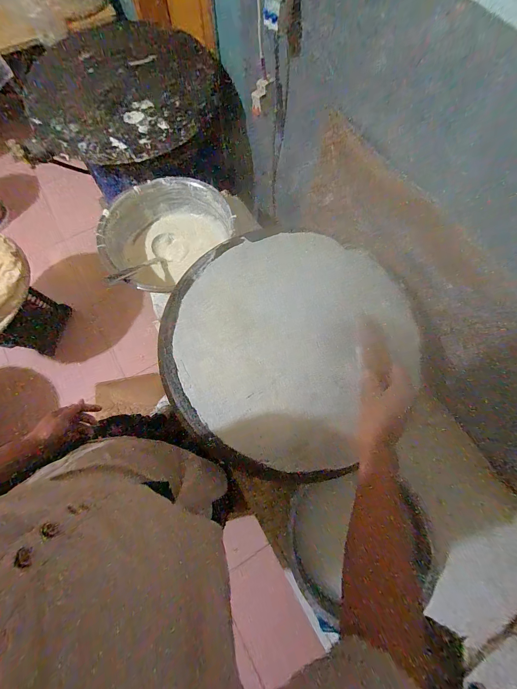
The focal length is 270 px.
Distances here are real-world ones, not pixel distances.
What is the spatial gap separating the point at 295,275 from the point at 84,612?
560mm

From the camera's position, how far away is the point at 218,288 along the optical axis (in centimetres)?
59.1

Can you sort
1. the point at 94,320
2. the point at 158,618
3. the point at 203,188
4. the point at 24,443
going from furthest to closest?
the point at 94,320, the point at 203,188, the point at 24,443, the point at 158,618

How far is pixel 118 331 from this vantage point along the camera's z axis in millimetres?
1521

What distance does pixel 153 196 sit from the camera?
0.913 metres

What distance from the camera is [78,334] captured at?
1.505 meters

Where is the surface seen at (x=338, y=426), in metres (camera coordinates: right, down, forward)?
(0.148, 0.153, 0.495)

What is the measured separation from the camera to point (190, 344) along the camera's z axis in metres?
0.552

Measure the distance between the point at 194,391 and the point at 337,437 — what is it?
11.08 inches

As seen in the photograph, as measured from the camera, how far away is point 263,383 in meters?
0.521

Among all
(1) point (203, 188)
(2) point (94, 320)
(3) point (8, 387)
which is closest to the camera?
(1) point (203, 188)

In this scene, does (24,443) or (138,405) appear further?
(138,405)

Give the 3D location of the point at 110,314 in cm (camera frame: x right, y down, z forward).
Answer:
(-85.8, -17.3, 155.2)

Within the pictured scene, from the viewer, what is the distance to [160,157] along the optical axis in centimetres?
84.8

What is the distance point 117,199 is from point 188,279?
1.613 ft

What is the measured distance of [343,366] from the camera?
1.686 feet

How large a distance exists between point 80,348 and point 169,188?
104.6cm

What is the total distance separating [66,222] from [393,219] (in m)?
2.201

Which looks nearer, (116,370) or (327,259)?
(327,259)

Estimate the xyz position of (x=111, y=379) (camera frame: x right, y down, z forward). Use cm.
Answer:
(-76.5, 18.1, 139.0)

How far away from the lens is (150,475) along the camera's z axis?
44.5 centimetres

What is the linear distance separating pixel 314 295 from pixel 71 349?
1.461 m

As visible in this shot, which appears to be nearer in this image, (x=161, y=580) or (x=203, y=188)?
(x=161, y=580)
